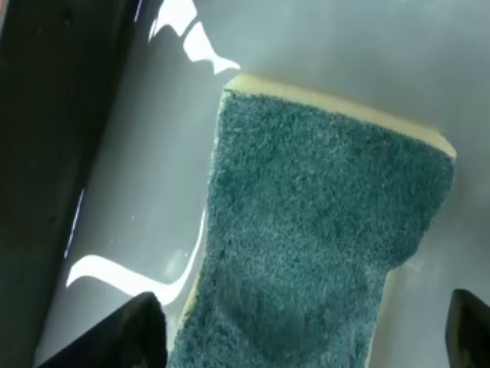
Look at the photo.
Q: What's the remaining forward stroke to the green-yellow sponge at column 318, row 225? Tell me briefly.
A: Something like 1.2 cm.
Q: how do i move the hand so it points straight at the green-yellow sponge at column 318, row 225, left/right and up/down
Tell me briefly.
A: 0.4 cm right and 1.5 cm up in the gripper frame.
